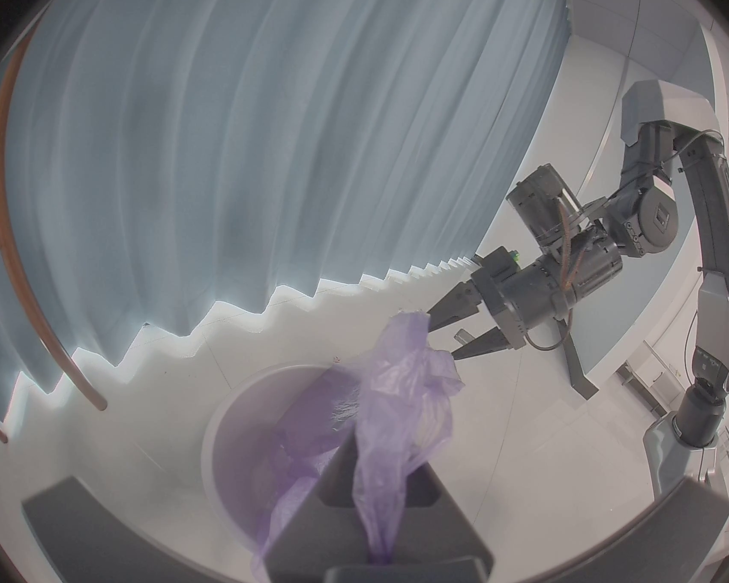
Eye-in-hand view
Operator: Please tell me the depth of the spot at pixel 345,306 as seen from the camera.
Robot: 81.5 centimetres
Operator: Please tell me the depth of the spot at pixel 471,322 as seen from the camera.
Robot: 102.3 centimetres
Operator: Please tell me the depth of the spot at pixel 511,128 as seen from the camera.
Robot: 103.5 centimetres
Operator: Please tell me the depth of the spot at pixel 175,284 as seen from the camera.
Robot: 37.4 centimetres
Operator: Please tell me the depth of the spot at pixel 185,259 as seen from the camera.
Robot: 37.6 centimetres
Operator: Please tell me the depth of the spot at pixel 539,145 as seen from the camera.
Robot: 140.0 centimetres
